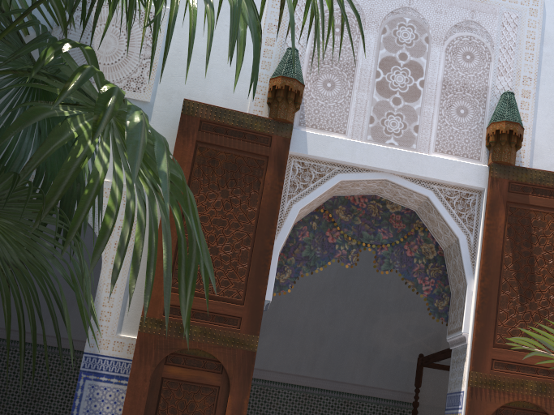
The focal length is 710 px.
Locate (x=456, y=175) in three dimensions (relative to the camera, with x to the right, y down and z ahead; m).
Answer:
(0.97, -0.17, 3.84)

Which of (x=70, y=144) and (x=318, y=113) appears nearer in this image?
(x=70, y=144)

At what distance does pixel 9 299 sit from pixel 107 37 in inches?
57.5

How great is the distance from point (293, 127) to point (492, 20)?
1.34m

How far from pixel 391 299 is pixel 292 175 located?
9.90 ft

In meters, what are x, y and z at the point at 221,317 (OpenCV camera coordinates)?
(-0.27, 0.53, 3.43)

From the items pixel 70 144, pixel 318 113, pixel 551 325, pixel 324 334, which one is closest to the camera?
pixel 70 144

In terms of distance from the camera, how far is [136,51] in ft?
12.8

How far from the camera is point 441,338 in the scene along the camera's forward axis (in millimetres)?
6391

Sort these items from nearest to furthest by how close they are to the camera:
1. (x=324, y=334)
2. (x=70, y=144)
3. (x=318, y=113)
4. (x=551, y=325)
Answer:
(x=70, y=144), (x=551, y=325), (x=318, y=113), (x=324, y=334)

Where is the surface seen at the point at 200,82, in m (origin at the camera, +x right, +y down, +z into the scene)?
(-0.40, -0.65, 3.89)

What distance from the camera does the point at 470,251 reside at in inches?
148

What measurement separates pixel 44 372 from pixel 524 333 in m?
4.15

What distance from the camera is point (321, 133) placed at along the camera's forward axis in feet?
12.7

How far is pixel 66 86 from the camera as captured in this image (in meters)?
2.13

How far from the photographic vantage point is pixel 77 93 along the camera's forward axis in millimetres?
2568

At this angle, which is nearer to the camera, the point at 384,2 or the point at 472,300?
the point at 472,300

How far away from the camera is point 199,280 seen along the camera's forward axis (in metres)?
3.47

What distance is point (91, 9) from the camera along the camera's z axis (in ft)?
7.92

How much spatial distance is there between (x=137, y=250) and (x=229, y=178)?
0.92 m

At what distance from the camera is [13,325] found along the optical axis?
6104 mm

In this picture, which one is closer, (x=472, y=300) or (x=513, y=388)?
(x=513, y=388)

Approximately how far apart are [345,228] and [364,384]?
2.67m
